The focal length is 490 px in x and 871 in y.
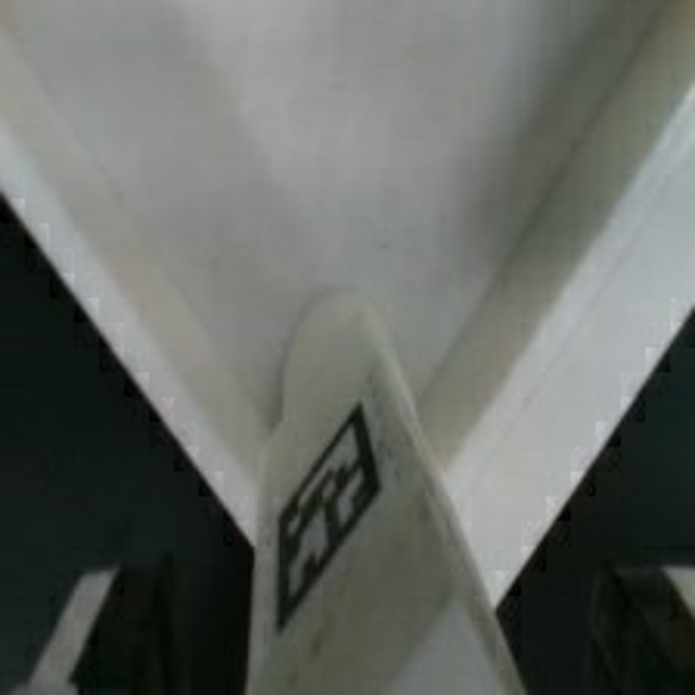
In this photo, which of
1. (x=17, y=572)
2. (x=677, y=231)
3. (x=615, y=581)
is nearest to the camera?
(x=615, y=581)

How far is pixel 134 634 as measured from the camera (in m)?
0.071

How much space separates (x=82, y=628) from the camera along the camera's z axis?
0.071 metres

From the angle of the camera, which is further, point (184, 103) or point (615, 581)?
point (184, 103)

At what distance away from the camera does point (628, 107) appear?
5.05 inches

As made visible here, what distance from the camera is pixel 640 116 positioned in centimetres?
12.3

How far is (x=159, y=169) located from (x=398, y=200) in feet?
0.204

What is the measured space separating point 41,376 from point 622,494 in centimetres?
17.5

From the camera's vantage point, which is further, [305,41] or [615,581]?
[305,41]

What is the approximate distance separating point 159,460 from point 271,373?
0.115 feet

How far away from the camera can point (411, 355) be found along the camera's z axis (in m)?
0.141

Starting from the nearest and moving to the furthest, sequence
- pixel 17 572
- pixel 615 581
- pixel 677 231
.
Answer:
pixel 615 581 < pixel 677 231 < pixel 17 572

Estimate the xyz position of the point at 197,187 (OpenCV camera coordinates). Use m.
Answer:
(-0.040, -0.022, 0.126)

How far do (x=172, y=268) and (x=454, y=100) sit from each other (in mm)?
79

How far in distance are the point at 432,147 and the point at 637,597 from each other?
0.263ft

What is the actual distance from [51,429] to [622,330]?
0.491 feet

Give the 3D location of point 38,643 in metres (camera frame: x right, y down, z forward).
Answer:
(-0.093, 0.050, 0.145)

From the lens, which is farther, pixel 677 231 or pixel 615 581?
pixel 677 231

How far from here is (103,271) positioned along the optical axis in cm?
10.1

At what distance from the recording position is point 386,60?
0.127 m

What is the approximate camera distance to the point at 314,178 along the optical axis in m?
0.130

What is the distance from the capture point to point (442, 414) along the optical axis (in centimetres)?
13.2

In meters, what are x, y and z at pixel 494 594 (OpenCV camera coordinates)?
(0.037, 0.037, 0.129)
